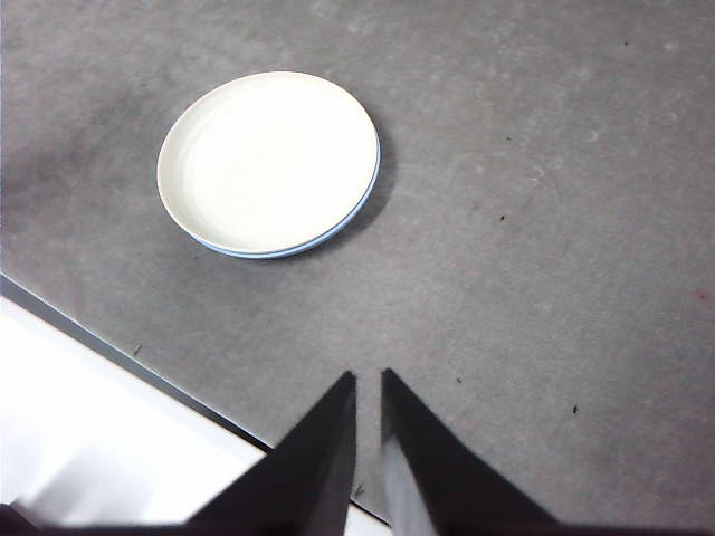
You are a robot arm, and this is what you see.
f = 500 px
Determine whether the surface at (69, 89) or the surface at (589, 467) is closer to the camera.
the surface at (589, 467)
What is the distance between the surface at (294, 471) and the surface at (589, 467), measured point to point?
about 0.32m
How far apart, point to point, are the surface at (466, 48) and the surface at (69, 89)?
about 0.46m
